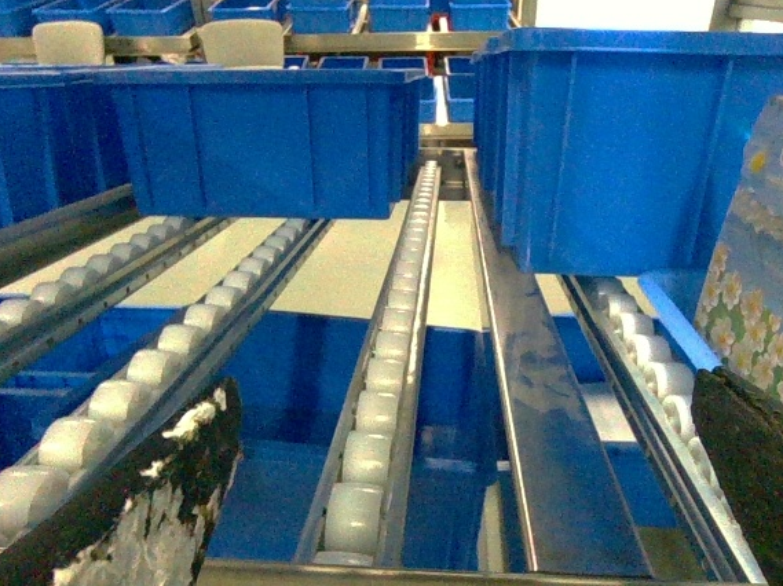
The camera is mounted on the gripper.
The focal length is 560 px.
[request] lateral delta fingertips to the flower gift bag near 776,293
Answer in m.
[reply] 0.160 metres right
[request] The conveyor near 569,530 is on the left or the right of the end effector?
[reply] Right
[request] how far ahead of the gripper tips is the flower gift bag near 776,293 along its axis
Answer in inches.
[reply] 5.6 inches
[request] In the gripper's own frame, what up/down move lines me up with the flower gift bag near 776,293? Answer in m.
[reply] 0.073 metres down
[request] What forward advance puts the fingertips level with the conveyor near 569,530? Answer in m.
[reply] 0.046 metres
